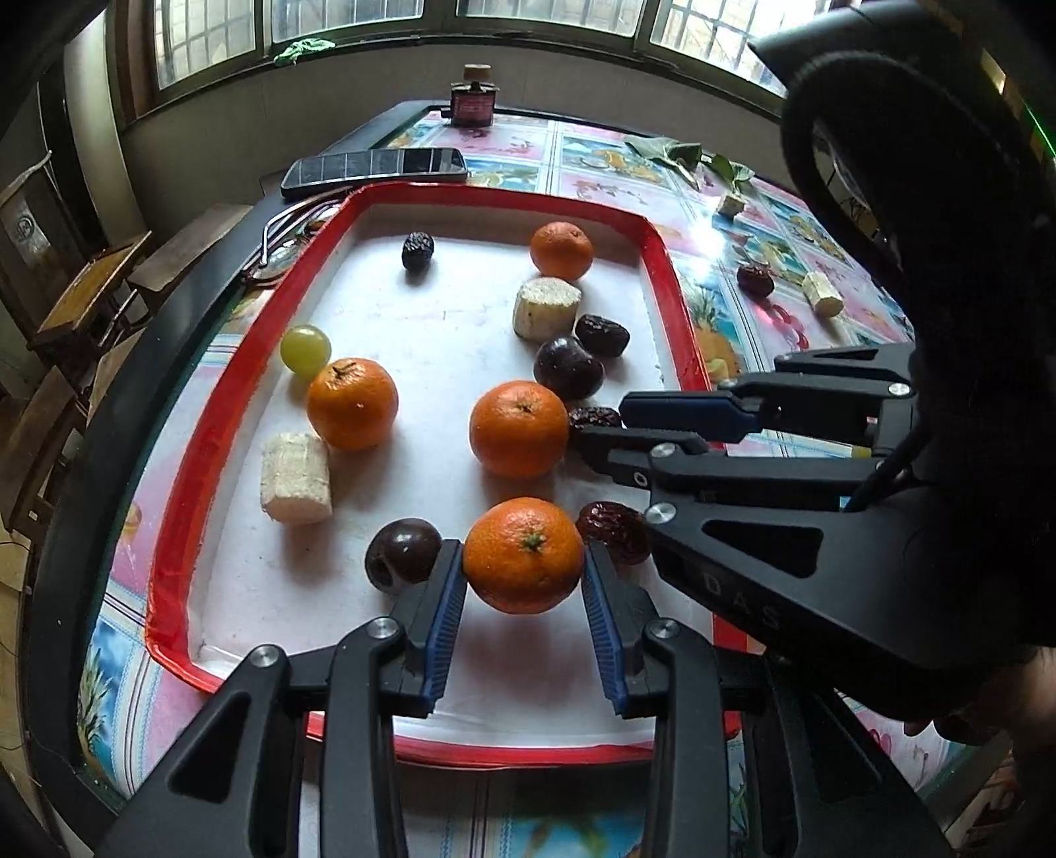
Suppose the image is mirrored so that its top and bottom trade places. Is the phone then on the right or left side?
a) left b) right
a

Tracing a straight line with your finger from the phone toward the orange @ (522, 552), do you move right or left?
a) right b) left
a

Of the two ends of the x-interval covering the green grape @ (305, 346) and the orange @ (522, 552), which, right or left, is set by the green grape @ (305, 346)?
a) left b) right
a

Scanning the photo bottom row first and moving up, which gets encountered earlier, the green grape @ (305, 346) or the orange @ (522, 552)?
a) the orange b) the green grape
a

Which thirds line would the tangerine @ (354, 400) have to cross the centre of the frame to reach: left or right?
a) right b) left
a

